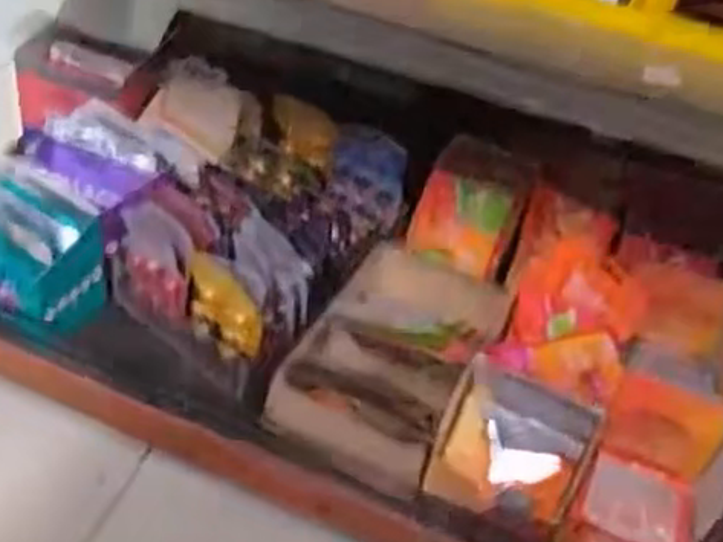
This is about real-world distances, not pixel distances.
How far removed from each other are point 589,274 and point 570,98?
21.5 cm

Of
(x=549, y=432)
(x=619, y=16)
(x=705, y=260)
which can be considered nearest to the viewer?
(x=619, y=16)

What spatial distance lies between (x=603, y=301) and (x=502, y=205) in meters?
0.176

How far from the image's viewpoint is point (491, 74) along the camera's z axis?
678 millimetres

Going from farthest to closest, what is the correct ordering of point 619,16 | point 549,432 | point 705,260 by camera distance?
1. point 705,260
2. point 549,432
3. point 619,16

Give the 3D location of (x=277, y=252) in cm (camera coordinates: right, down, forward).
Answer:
(-7.1, -1.5, 88.1)

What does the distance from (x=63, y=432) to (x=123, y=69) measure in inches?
14.86

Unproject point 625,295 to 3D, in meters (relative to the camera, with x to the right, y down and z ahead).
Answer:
(0.203, 0.019, 0.845)

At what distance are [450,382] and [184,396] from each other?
0.708 ft

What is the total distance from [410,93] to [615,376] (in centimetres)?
42.1

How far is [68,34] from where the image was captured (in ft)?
3.577

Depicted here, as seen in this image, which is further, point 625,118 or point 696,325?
point 696,325

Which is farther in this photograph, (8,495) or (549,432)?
(8,495)

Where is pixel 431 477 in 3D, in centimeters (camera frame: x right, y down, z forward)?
(5.3, 15.8, 81.6)

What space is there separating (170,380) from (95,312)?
4.42 inches

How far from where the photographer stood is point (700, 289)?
0.937m

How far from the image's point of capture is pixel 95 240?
35.12 inches

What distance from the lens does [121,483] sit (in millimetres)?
956

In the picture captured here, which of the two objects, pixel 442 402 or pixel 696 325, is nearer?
pixel 442 402

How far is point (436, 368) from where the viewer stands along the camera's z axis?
846 millimetres

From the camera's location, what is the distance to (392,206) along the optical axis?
102.3cm

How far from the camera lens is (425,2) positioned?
0.648 m

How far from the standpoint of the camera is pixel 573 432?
2.740 ft
